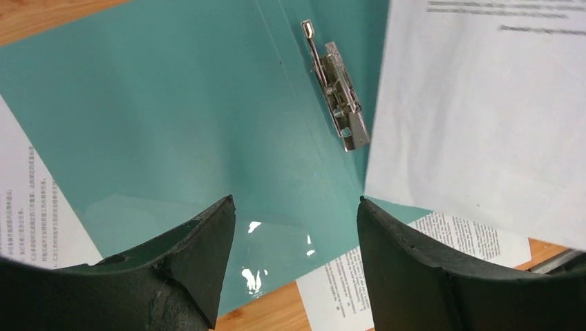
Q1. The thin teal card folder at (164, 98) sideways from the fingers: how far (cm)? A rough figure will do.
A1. Left 12 centimeters

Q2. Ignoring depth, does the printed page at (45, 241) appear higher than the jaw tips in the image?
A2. No

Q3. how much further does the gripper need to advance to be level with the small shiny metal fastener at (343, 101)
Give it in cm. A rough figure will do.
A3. 16 centimeters

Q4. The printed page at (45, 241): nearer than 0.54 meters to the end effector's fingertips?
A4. Yes

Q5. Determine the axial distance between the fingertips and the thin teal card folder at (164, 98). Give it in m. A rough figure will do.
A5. 0.14 meters

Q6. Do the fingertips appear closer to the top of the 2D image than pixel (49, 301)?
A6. Yes

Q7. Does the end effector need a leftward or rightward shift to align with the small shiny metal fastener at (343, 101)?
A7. Right

